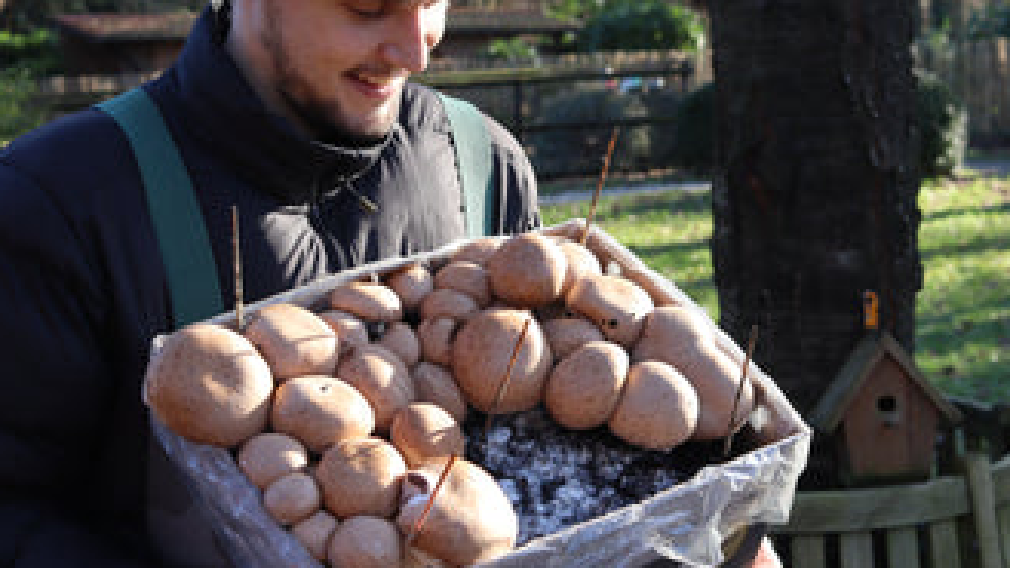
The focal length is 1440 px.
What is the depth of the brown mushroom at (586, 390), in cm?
156.3
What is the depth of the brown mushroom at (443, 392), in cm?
156.9
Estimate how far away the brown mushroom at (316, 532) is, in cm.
135.0
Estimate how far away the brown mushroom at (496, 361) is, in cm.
156.8
